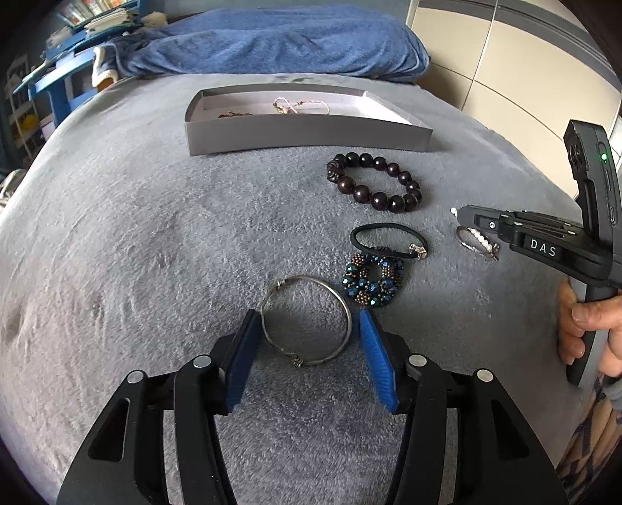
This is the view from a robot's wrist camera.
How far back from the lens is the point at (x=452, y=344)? 115 mm.
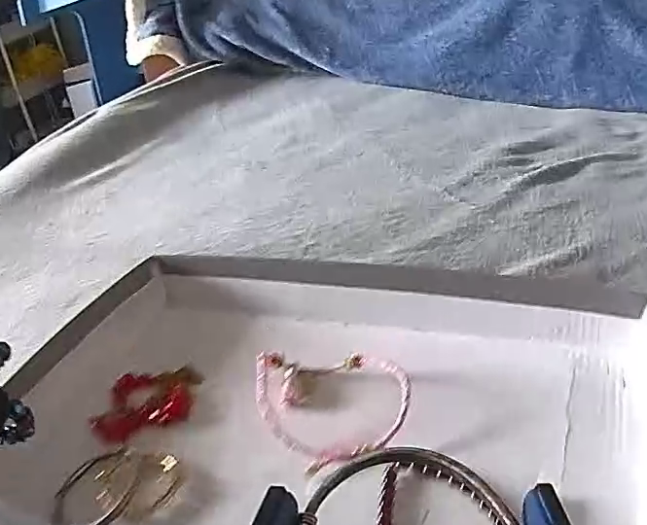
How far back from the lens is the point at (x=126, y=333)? 345 mm.
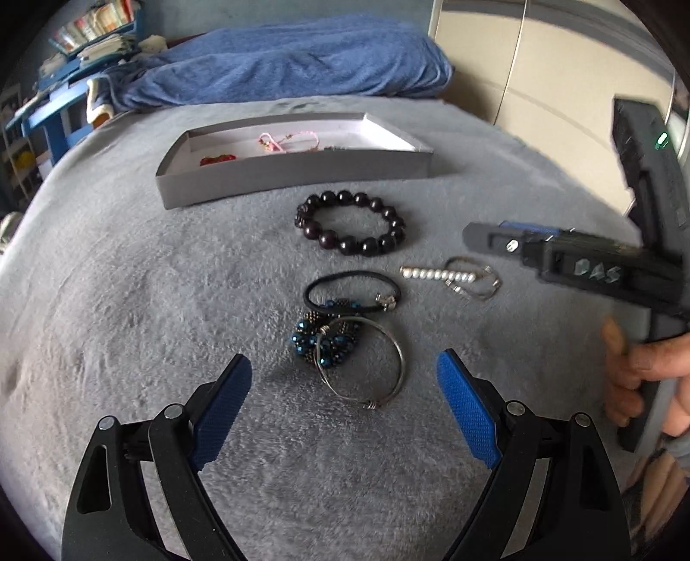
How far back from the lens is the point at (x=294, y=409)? 114 mm.
